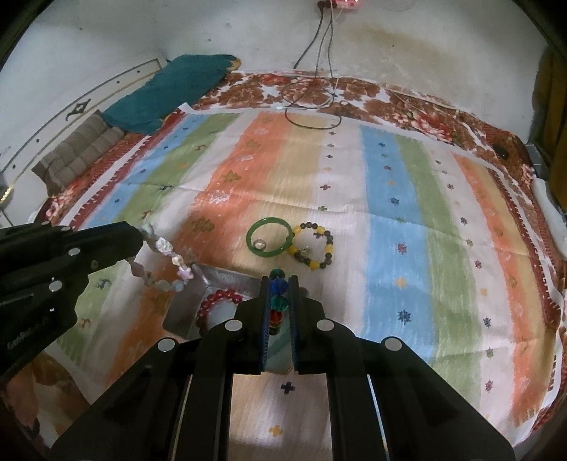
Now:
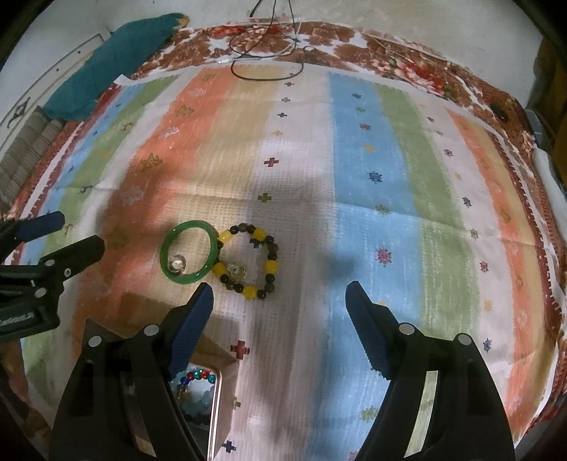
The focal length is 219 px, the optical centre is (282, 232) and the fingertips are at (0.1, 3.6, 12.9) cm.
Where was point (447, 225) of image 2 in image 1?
[447, 234]
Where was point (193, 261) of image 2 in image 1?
[272, 243]
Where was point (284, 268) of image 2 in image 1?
[337, 251]
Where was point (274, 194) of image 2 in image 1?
[329, 206]
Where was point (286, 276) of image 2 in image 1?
[339, 256]
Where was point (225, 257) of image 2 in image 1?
[296, 242]
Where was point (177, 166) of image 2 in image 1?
[253, 182]
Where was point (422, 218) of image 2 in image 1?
[428, 228]
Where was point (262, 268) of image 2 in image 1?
[322, 250]
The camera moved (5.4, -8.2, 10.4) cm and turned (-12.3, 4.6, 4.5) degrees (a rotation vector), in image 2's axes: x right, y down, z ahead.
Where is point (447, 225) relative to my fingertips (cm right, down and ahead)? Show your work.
Match in image 1: (447, 234)
Lens distortion: large, but it has little effect on this depth
Corrected for the turn = (447, 234) rotated by (12.3, -4.6, -4.5) degrees = (423, 175)
Shift in y = 175 − 225 = -50 px
Pixels from centre = 175 − 232 = -57 px
Depth = (focal length × move down − pixels from centre × move ahead) / shift = (219 × (-8.2) − (-57) × 10.4) / (-50) = (-1795.8 − (-592.8)) / (-50) = -1203 / (-50) = 24.1 cm
Right of the camera ≈ 23.0 cm
Down from the camera ≈ -0.9 cm
From the fingertips = (right, down, depth) − fingertips = (23.0, -0.9, 24.1) − (0.1, 3.6, 12.9) = (22.9, -4.5, 11.2) cm
Would the fingertips close on that exact spot? no
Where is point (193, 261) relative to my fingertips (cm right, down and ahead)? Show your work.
Match in image 1: (272, 243)
Lens distortion: small
Corrected for the turn = (272, 243) rotated by (12.3, -4.6, -4.5) degrees = (253, 197)
Shift in y = 197 − 261 = -64 px
Pixels from centre = 197 − 232 = -35 px
Depth = (focal length × move down − pixels from centre × move ahead) / shift = (219 × (-8.2) − (-35) × 10.4) / (-64) = (-1795.8 − (-364)) / (-64) = -1431.8 / (-64) = 22.4 cm
Right of the camera ≈ -9.9 cm
Down from the camera ≈ 3.2 cm
From the fingertips = (right, down, depth) − fingertips = (-9.9, 3.2, 22.4) − (0.1, 3.6, 12.9) = (-10.0, -0.4, 9.5) cm
Would the fingertips close on that exact spot? no
